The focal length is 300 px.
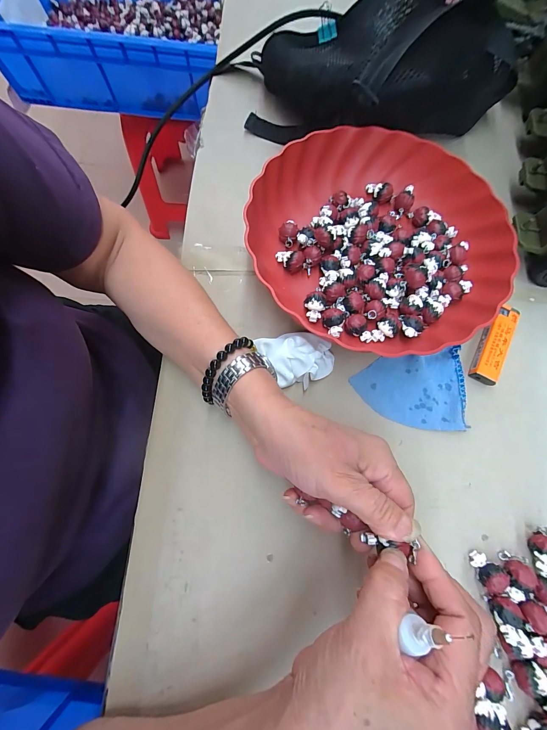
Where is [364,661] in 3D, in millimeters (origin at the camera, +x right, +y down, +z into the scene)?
(44, 143, 145)

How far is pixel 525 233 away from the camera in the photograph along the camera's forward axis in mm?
297

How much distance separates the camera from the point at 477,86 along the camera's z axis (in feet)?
1.104

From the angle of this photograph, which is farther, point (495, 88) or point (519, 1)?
point (519, 1)

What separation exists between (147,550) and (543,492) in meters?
0.350

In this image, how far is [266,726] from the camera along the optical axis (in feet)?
0.523

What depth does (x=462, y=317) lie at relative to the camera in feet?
0.909

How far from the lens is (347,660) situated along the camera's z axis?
148mm

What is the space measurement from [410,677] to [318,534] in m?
0.106

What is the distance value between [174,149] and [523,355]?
128.6cm

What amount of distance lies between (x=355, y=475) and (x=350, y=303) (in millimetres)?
160

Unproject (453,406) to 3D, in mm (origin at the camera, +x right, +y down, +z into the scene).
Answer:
(166, 38, 277)

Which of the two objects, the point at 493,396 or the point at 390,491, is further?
the point at 493,396

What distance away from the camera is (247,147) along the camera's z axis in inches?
14.20

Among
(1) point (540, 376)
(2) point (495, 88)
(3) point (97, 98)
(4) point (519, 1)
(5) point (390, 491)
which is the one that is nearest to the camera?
(5) point (390, 491)

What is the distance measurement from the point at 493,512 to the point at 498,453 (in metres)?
0.050

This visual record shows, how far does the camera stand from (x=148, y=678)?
0.740 feet

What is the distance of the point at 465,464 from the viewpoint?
268 millimetres

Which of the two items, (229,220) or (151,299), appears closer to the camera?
(151,299)

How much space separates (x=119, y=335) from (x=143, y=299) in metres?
0.132

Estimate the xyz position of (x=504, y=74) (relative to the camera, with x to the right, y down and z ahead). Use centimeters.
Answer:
(26.0, -32.7, 33.8)

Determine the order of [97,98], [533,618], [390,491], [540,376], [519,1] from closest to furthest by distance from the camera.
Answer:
[390,491]
[533,618]
[540,376]
[519,1]
[97,98]

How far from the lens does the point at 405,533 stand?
18.2cm
